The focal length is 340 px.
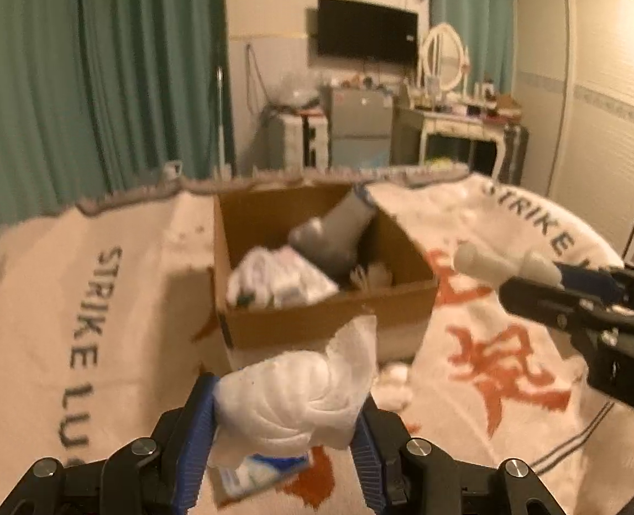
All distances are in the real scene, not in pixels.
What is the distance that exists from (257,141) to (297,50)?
2.241 feet

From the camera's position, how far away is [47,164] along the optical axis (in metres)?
1.154

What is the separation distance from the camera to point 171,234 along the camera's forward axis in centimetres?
49.2

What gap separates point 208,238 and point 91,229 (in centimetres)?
24.6

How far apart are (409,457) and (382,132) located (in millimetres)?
2105

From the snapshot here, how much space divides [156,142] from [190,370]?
209.6cm

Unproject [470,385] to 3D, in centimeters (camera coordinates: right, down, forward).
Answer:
(15.6, 12.2, 29.9)

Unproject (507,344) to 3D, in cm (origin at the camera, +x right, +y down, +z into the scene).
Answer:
(22.9, 9.5, 35.1)

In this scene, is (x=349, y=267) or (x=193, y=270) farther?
(x=193, y=270)

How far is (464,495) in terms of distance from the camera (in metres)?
0.058

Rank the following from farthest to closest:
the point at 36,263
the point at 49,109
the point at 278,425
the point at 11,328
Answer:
the point at 49,109, the point at 36,263, the point at 11,328, the point at 278,425

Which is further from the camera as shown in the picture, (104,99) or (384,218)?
(104,99)

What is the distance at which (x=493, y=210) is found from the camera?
1.852 feet

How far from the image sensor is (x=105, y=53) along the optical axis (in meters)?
1.551

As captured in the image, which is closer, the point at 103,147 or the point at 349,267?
the point at 349,267

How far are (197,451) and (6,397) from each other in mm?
361

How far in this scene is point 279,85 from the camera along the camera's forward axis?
196.8cm

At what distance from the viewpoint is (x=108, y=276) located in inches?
16.83

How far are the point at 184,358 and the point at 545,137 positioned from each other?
110.42 inches

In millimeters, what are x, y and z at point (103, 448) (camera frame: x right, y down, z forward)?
(-197, 175, 234)

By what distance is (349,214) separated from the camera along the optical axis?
0.382m

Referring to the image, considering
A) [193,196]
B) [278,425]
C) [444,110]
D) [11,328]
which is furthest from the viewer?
[444,110]

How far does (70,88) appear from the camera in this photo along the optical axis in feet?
4.501
